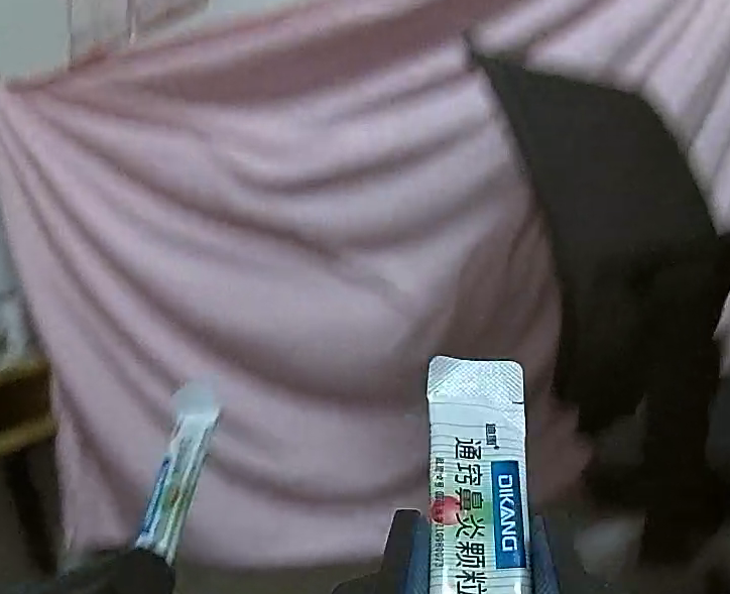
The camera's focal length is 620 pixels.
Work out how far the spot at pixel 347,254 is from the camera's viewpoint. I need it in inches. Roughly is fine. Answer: Roughly 42 in
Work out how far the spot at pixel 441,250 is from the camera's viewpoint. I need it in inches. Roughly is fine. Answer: Roughly 40 in
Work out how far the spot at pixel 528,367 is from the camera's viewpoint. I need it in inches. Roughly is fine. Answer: Roughly 38 in
